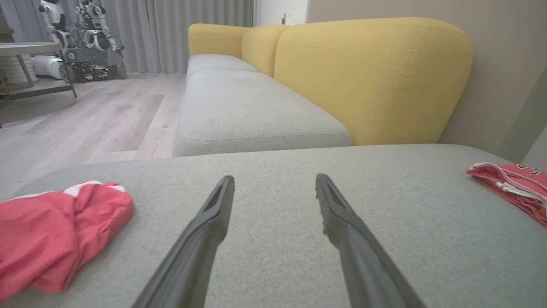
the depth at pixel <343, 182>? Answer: approx. 0.34 m
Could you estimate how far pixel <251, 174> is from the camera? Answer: approx. 0.35 m
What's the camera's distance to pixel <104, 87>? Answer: approx. 2.22 m
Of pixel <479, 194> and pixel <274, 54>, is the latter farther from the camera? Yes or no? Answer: yes
